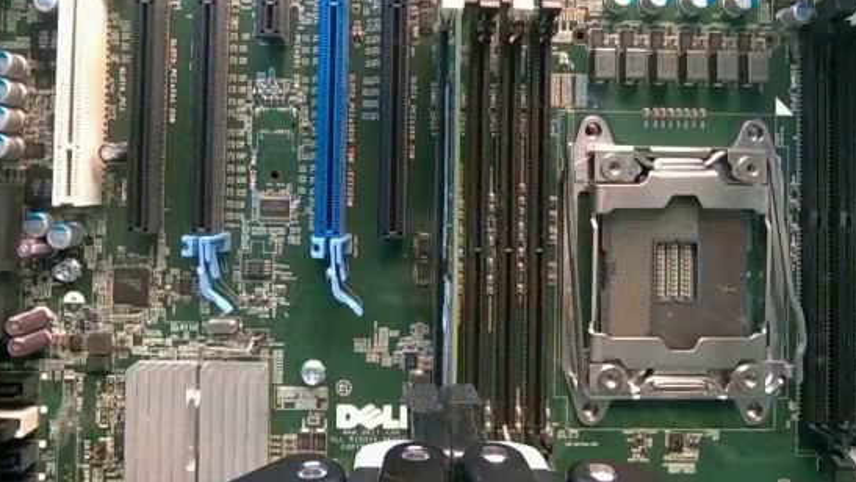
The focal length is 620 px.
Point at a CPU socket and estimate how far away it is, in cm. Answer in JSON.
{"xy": [676, 274], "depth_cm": 20.7}
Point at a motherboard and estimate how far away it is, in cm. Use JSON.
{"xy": [482, 115], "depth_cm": 20.7}
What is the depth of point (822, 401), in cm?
20.5
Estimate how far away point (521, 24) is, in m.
0.197
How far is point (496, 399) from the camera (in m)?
0.204
